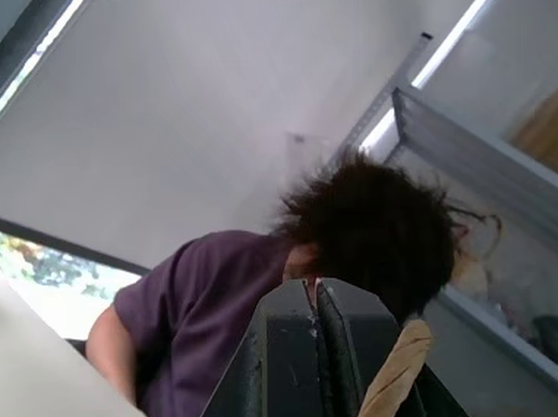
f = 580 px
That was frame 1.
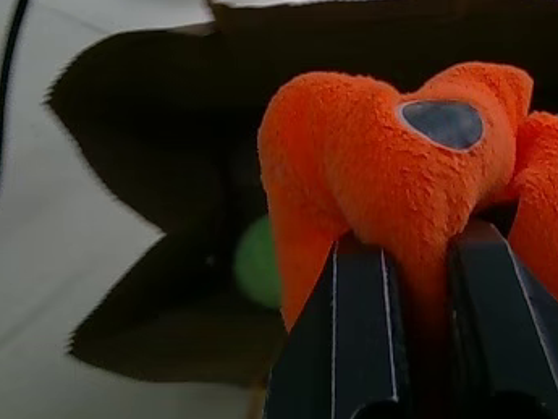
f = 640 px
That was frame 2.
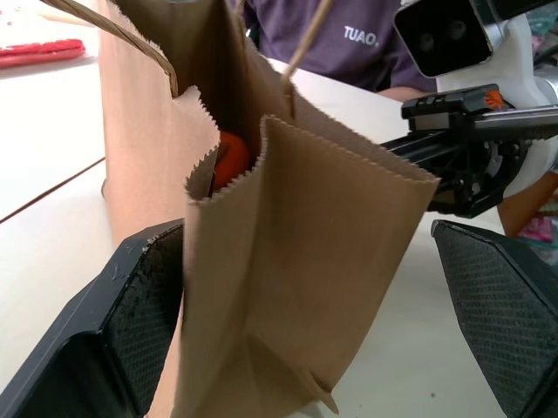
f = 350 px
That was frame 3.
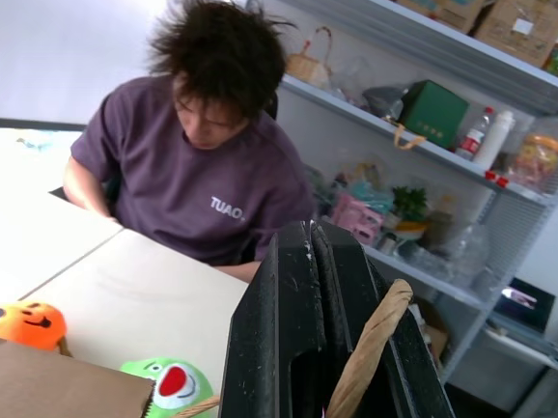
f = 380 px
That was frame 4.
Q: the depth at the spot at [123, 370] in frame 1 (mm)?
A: 879
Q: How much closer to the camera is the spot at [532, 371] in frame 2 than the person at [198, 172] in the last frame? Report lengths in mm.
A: 780
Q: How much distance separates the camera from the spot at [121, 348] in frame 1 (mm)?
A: 909
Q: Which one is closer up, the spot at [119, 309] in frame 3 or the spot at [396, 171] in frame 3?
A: spot at [119, 309] in frame 3
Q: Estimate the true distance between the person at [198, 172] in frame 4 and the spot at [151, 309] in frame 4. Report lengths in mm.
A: 416
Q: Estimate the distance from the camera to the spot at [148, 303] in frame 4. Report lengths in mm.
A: 490
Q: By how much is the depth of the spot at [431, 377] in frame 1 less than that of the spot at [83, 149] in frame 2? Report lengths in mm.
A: 162
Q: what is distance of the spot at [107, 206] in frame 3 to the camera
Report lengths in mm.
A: 249
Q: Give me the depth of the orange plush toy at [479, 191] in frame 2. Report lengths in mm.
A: 93
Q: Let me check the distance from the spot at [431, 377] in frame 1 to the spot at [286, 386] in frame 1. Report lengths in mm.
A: 18
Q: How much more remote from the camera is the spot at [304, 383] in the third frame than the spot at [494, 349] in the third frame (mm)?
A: 86
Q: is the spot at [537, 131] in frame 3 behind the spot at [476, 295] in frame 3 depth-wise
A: yes
